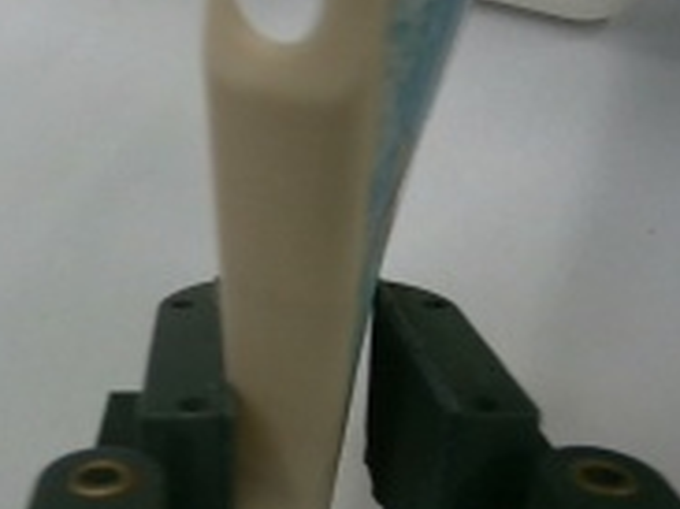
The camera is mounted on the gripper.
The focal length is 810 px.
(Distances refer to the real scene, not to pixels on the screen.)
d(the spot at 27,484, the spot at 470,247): 12.5 centimetres
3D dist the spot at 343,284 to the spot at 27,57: 21.7 centimetres
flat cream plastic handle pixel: 291,221
